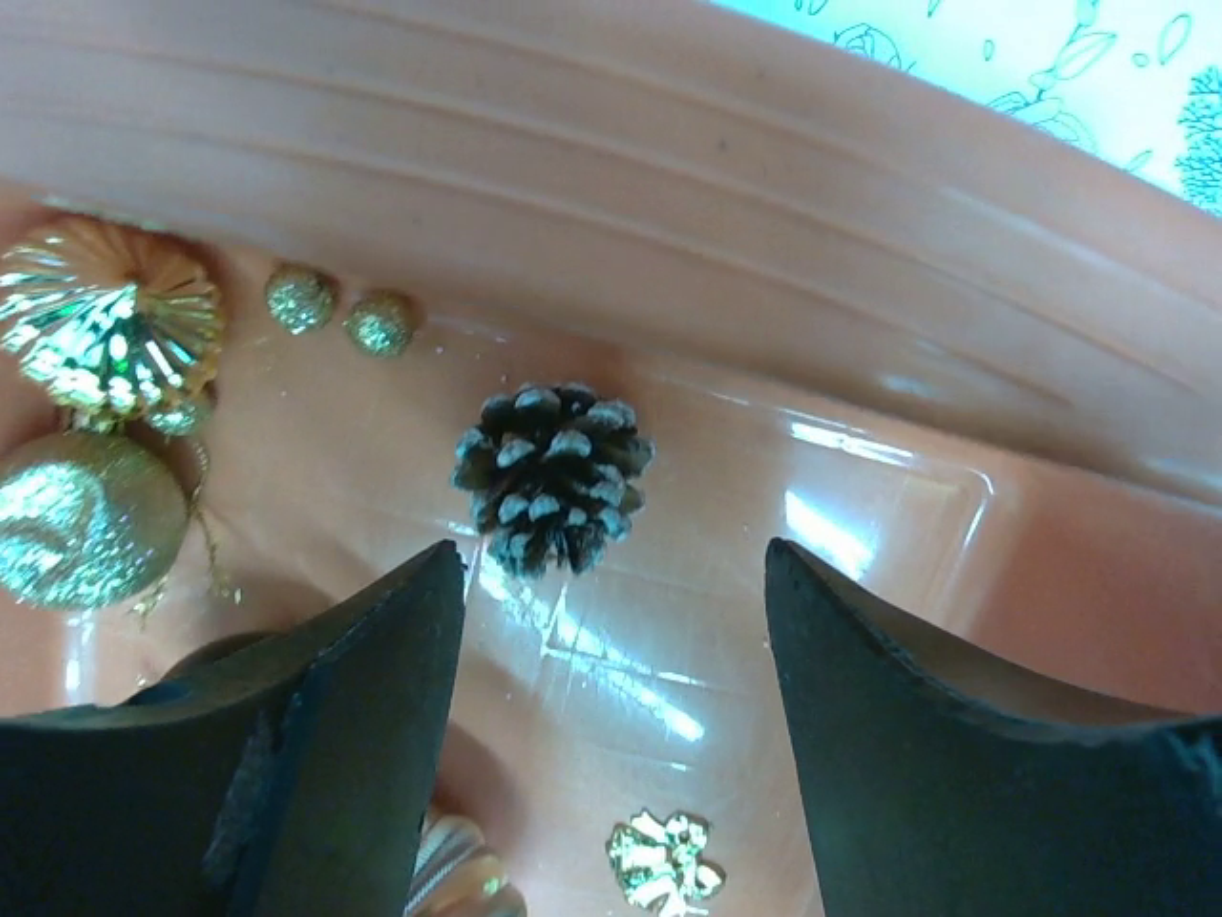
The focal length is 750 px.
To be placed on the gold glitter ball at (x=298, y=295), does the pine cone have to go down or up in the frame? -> up
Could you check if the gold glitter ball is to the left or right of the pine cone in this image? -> left
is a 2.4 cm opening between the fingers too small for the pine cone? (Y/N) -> Y
